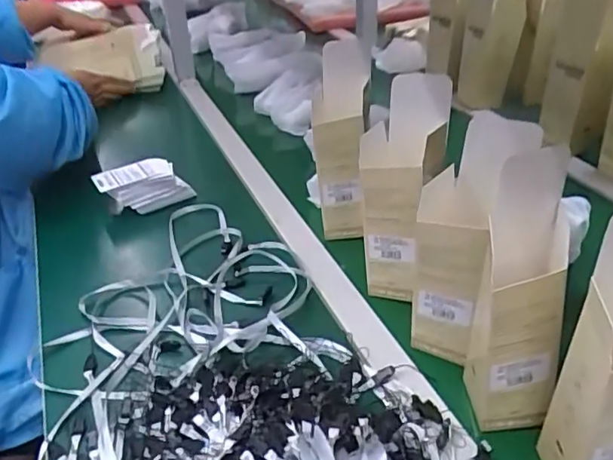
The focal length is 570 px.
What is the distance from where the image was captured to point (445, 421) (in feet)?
1.606

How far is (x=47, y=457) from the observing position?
1.643ft

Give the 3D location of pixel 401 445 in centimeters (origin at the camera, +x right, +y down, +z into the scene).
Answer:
(7.8, 17.7, 46.9)

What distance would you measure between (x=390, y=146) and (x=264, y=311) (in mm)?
225

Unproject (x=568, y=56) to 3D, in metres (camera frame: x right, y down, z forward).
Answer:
(0.439, -0.290, 0.955)

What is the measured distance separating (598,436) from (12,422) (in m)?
0.750

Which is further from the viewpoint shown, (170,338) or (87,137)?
(87,137)

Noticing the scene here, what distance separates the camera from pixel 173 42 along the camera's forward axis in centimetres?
147.1

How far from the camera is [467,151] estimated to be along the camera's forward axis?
49.1 centimetres

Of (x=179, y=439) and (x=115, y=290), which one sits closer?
(x=179, y=439)

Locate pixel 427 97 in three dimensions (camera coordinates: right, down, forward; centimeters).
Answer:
(12.7, -13.8, 59.6)

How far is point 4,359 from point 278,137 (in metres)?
0.639

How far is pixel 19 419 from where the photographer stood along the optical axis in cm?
80.1

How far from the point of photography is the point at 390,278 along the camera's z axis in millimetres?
645

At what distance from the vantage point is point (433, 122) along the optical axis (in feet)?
1.949

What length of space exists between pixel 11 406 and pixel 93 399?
0.336 metres

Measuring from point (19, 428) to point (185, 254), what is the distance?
1.142 ft

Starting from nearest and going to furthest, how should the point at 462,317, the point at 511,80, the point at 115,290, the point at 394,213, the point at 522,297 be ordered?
the point at 522,297 < the point at 462,317 < the point at 394,213 < the point at 115,290 < the point at 511,80

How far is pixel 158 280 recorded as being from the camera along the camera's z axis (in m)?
0.693

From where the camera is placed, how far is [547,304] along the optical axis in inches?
17.02

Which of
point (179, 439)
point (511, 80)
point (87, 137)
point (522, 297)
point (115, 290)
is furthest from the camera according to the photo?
point (511, 80)

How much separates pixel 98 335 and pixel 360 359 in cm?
28.2
